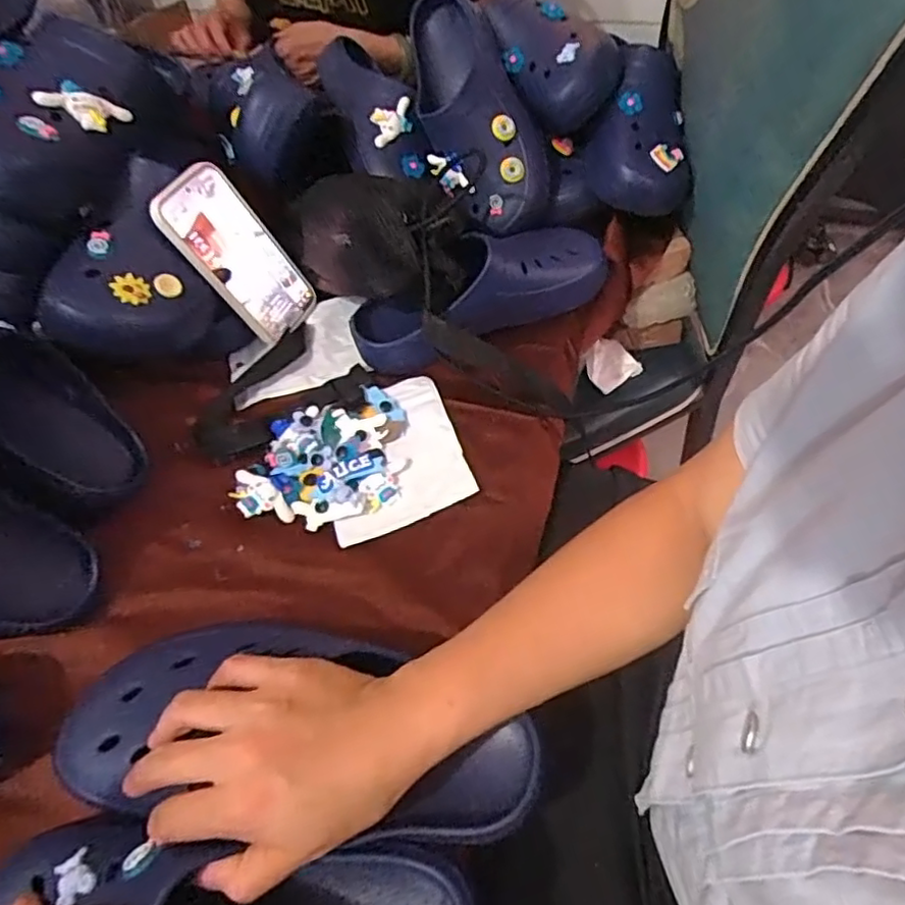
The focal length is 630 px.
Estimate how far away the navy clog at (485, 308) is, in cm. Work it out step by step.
Edge pixels: (354, 342), (600, 241)
Real size across the line of sight ≈ 26.2 cm
Apparent size = √((600 - 354)² + (342 - 241)²) = 266 px
Distance = focal length · real size / apparent size = 630 · 26.2 / 266 = 62.1 cm
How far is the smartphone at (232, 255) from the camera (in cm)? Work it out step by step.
Edge pixels: (174, 179), (301, 325)
Real size across the line of sight ≈ 18.4 cm
Apparent size = √((301 - 174)² + (325 - 179)²) = 194 px
Distance = focal length · real size / apparent size = 630 · 18.4 / 194 = 59.8 cm
